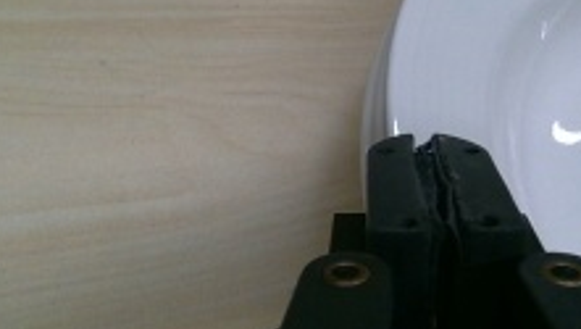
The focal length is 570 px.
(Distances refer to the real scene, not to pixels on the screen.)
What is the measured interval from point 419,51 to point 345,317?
0.086 meters

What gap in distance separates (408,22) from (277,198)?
0.063 metres

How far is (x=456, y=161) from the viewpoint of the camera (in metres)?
0.095

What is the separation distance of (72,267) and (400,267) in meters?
0.099

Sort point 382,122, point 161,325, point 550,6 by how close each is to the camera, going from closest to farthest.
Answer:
point 382,122 < point 161,325 < point 550,6

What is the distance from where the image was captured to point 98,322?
0.146 m

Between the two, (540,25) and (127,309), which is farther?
(540,25)

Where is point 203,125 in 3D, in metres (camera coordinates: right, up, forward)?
(-0.025, 0.012, 0.174)

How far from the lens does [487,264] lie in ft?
0.249

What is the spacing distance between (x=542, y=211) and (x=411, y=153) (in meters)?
0.087

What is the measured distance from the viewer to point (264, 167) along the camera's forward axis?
0.172 metres

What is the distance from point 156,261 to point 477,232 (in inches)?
3.92

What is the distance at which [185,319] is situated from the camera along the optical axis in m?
0.149

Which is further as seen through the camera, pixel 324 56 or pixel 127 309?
pixel 324 56

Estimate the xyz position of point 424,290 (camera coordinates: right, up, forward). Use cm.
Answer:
(1.9, -1.8, 7.9)

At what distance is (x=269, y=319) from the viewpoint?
0.498 ft

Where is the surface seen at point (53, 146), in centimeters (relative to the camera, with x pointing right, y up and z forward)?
(-6.2, 0.5, 16.4)

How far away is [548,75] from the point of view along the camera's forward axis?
176mm

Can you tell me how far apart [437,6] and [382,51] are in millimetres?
22

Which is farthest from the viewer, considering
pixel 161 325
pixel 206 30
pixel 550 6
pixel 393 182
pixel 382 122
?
pixel 206 30

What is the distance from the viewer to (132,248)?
15.5 cm

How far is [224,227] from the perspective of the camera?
0.161m

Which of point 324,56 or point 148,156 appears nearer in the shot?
point 148,156
